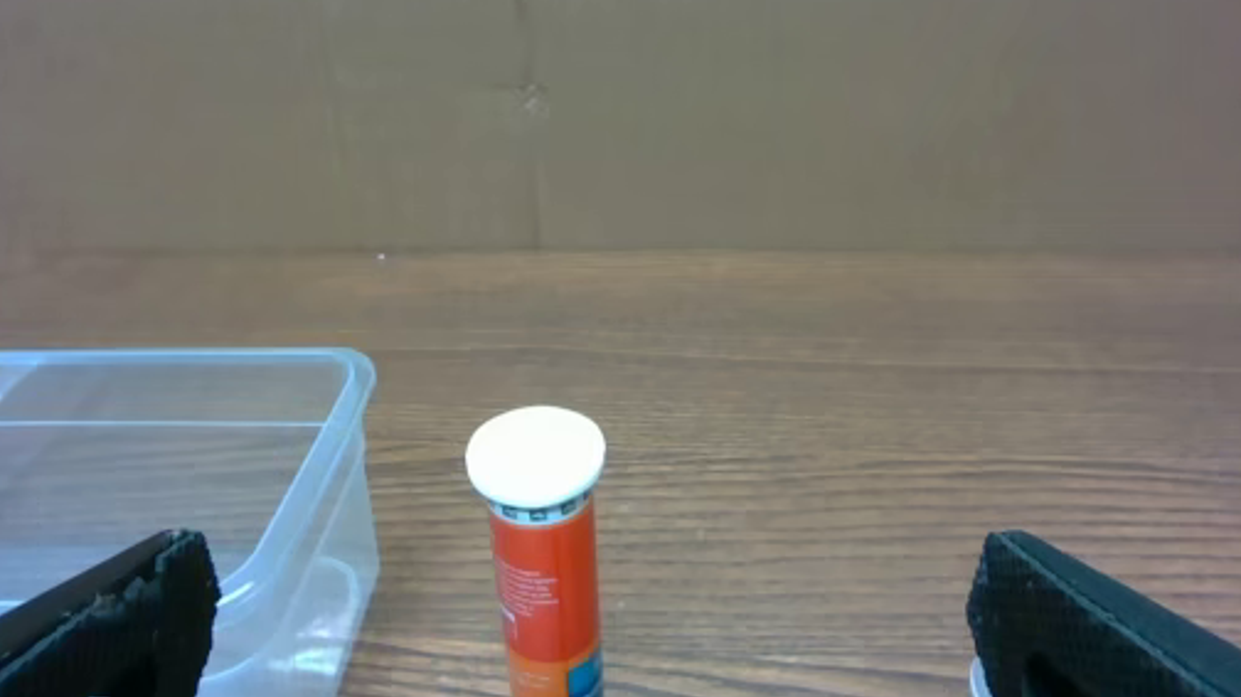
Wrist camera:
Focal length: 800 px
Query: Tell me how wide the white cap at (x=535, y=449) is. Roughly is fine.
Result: about 3 cm
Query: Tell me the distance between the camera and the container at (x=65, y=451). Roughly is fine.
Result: about 36 cm
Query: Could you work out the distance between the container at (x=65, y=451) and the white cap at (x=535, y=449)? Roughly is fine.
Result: about 28 cm
